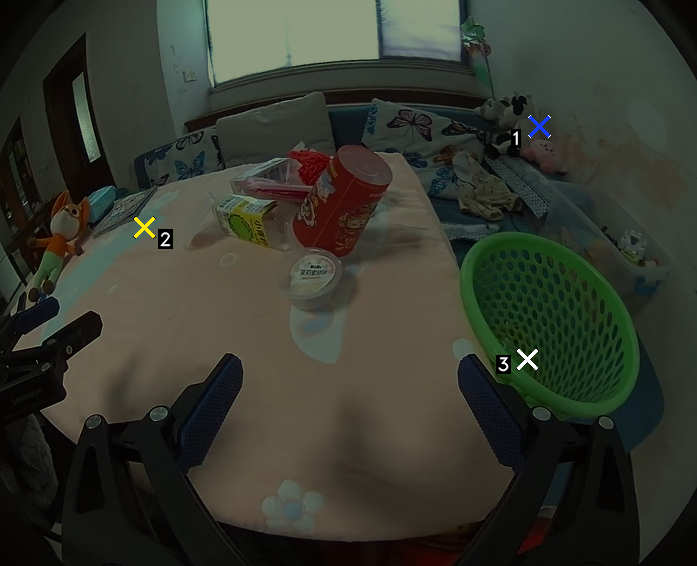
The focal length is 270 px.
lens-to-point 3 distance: 408 millimetres
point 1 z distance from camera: 886 millimetres
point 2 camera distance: 455 millimetres
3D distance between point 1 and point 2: 1552 millimetres
